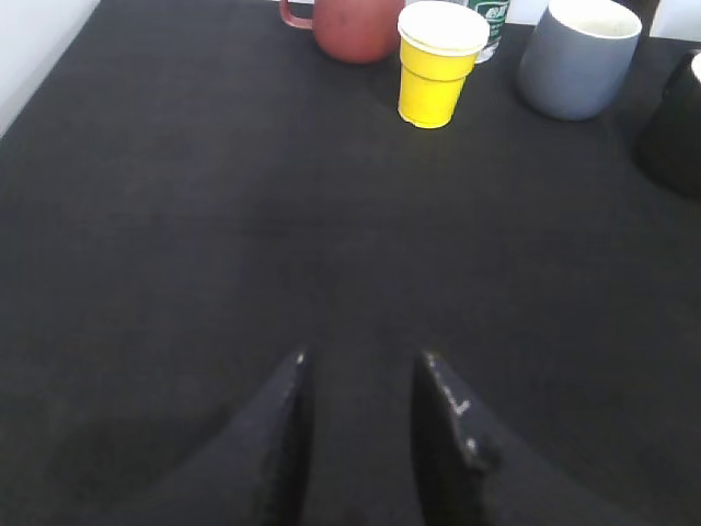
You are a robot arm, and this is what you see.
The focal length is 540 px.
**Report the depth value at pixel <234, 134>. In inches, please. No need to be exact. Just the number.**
17

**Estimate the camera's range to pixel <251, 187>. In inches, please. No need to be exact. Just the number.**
16

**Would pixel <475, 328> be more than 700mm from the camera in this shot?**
no

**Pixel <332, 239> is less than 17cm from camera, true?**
no

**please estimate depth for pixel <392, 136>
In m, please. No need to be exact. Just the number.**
0.45

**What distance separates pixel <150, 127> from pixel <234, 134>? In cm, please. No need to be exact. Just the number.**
7

